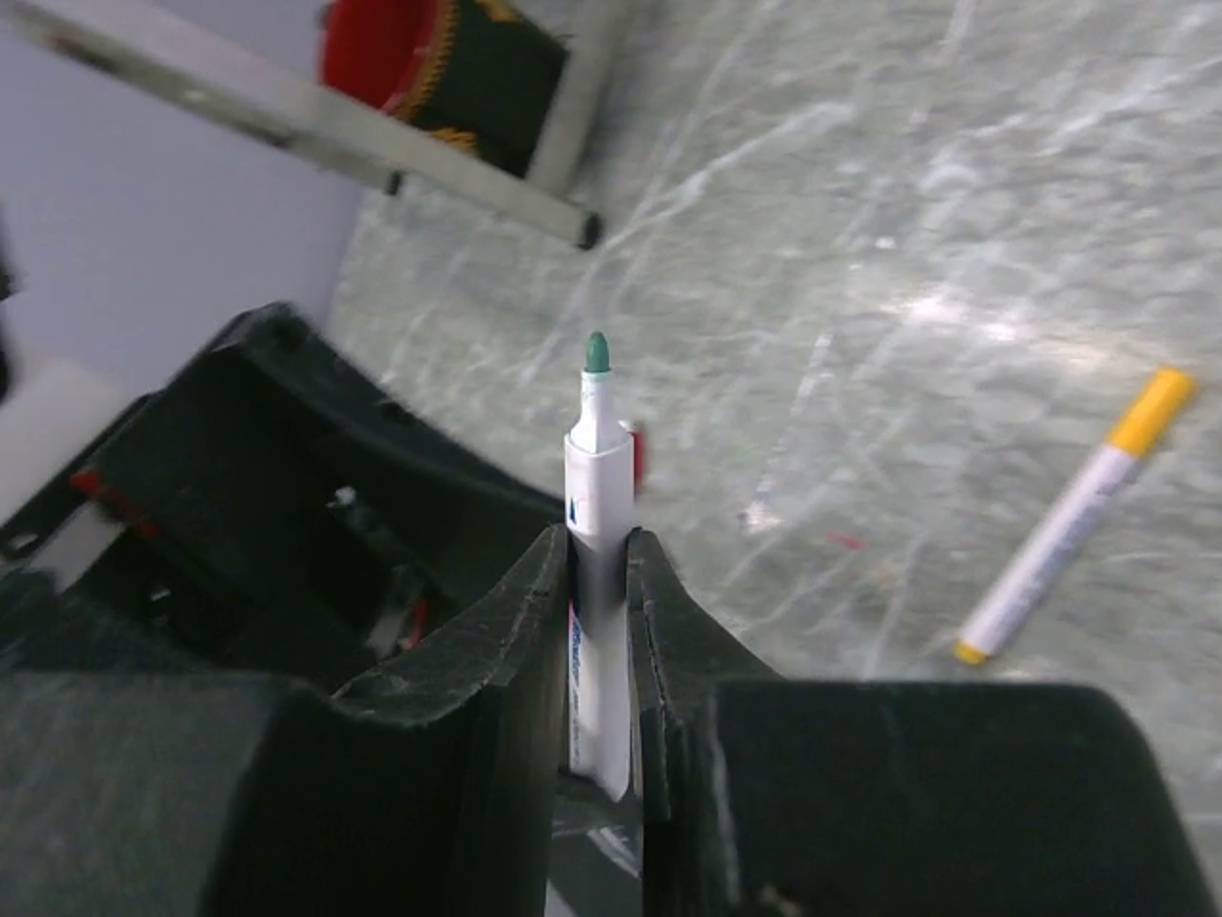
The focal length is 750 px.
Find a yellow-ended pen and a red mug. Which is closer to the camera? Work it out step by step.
Yellow-ended pen: pixel (1070, 518), depth ≈ 25.8 cm
Red mug: pixel (442, 58), depth ≈ 36.5 cm
Comparison: 25.8 < 36.5
Closer to the camera: yellow-ended pen
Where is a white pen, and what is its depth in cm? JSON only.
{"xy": [596, 575], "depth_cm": 14.2}
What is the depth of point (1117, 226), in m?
0.265
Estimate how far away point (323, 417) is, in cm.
18.4
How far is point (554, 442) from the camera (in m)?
0.461
